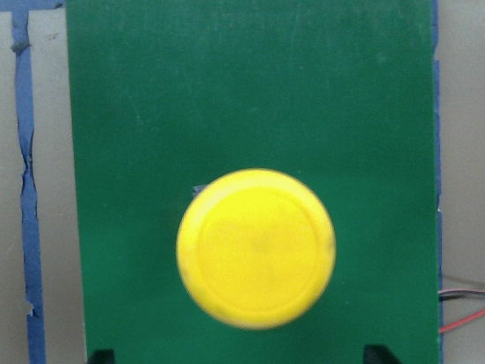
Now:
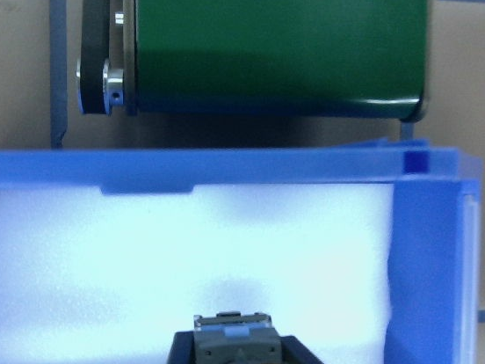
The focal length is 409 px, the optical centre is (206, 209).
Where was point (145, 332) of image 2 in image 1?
out of view
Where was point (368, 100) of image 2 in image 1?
out of view
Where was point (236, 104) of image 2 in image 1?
out of view
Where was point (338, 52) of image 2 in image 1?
out of view
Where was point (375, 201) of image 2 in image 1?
out of view
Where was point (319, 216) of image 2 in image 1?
out of view
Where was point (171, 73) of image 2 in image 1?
out of view
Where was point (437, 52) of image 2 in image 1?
out of view
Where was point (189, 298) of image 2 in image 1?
out of view
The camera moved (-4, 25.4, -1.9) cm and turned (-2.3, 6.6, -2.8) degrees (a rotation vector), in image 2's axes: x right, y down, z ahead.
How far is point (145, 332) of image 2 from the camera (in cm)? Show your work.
In image 1: out of view, so can't triangulate
Estimated depth ≈ 24.8 cm
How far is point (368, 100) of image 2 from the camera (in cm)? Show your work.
In image 1: out of view, so can't triangulate
Estimated depth ≈ 21.2 cm
